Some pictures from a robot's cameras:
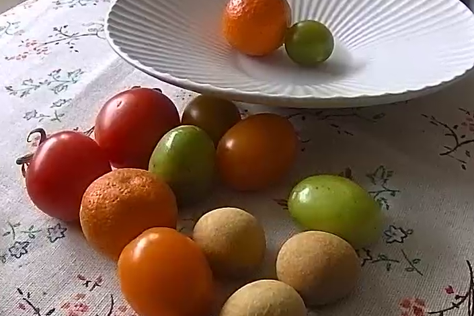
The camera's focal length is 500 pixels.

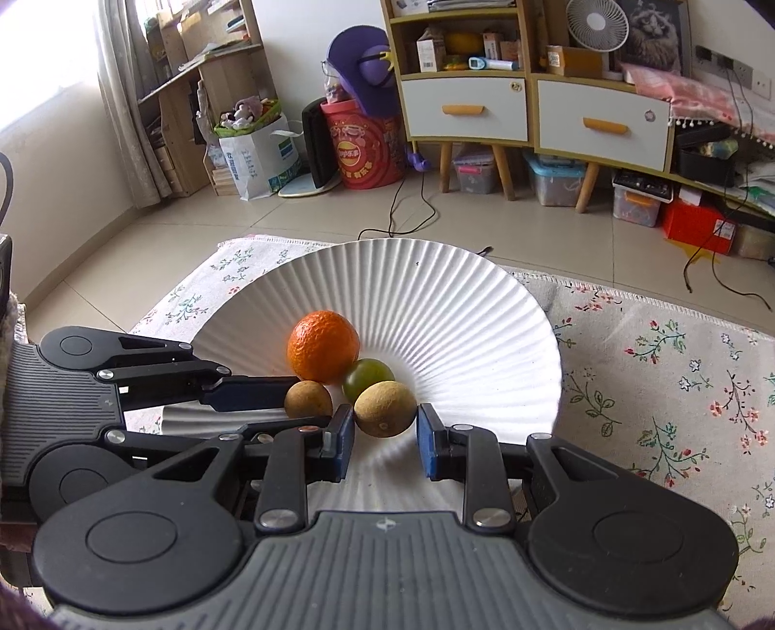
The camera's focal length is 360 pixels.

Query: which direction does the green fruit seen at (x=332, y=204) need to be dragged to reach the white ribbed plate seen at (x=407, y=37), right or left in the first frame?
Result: right
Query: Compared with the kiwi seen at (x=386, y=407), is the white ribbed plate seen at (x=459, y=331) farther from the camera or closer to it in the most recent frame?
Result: farther
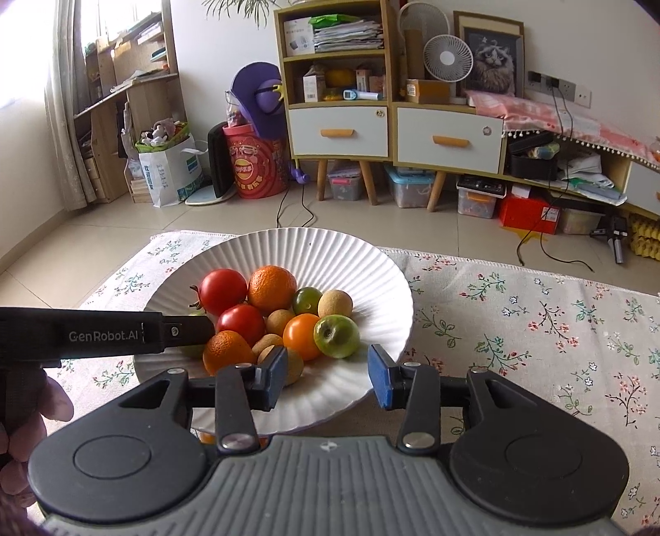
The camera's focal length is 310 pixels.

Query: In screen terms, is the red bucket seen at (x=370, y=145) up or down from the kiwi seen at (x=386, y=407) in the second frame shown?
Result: up
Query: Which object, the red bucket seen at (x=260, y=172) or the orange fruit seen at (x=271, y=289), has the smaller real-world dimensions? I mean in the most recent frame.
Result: the orange fruit
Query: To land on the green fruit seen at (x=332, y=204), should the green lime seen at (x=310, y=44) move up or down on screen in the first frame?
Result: down
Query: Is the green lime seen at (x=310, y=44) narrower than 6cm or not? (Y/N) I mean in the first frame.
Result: Y
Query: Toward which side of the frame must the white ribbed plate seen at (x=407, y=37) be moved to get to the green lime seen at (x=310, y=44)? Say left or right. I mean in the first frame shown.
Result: left
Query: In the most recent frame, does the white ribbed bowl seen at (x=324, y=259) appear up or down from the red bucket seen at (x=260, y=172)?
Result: down
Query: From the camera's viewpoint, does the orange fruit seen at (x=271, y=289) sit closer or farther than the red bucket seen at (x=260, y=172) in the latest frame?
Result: closer
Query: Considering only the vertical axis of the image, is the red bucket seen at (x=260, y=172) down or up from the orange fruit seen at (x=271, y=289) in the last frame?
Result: up
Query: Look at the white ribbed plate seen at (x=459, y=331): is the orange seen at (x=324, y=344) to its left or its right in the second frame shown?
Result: left
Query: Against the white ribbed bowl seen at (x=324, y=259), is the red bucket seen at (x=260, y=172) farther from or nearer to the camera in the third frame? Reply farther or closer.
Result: farther
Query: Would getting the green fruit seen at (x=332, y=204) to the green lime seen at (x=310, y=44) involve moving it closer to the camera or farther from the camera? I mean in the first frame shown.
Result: farther
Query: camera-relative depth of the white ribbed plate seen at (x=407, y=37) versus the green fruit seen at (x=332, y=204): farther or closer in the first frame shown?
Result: farther
